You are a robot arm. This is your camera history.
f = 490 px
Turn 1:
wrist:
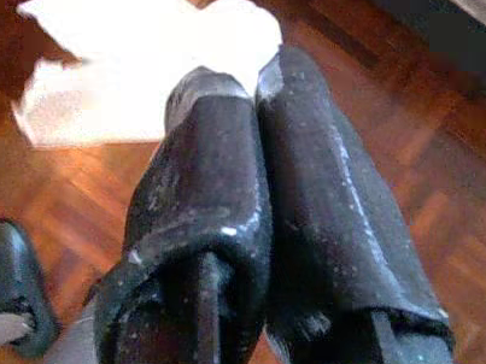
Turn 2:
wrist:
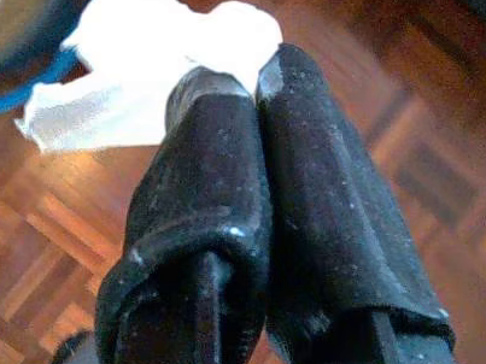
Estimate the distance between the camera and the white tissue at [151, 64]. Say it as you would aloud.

Nine centimetres

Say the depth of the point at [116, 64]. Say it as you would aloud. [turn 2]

Nine centimetres

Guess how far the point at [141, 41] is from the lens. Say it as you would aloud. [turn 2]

Nine centimetres

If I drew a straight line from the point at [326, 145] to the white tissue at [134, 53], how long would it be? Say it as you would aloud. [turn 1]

Five centimetres

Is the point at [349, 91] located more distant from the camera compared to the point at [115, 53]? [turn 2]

Yes

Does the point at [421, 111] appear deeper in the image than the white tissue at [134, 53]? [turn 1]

Yes

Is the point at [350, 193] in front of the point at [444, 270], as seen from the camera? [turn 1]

Yes

